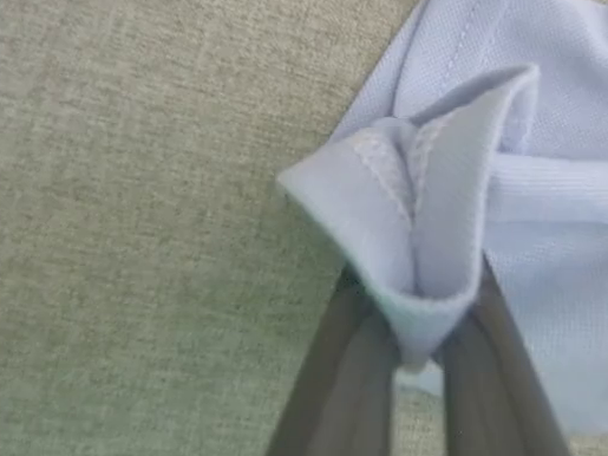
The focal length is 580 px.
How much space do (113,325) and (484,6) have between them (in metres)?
0.116

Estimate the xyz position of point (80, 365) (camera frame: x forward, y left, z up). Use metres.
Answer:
(0.127, 0.044, -0.027)

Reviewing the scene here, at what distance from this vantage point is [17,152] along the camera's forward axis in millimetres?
124

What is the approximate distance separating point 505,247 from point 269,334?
5.7 cm

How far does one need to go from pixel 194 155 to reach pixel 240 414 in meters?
0.058

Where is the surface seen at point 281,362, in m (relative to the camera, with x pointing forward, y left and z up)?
(0.137, 0.004, -0.030)

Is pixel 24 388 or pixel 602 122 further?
pixel 602 122

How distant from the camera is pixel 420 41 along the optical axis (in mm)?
140

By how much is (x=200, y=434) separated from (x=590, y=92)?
12.8cm

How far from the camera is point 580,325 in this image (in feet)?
0.433

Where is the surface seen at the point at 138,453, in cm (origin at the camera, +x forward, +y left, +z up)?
(13.1, 3.3, -4.6)

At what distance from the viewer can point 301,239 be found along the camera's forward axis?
0.451 feet

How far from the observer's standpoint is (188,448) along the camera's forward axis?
13.3 cm

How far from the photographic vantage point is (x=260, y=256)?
13.5cm

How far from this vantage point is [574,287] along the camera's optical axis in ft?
0.437

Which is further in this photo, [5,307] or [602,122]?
[602,122]

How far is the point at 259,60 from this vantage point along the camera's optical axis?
13.5cm

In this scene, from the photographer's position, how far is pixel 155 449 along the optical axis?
0.132 metres

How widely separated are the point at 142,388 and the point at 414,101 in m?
0.088
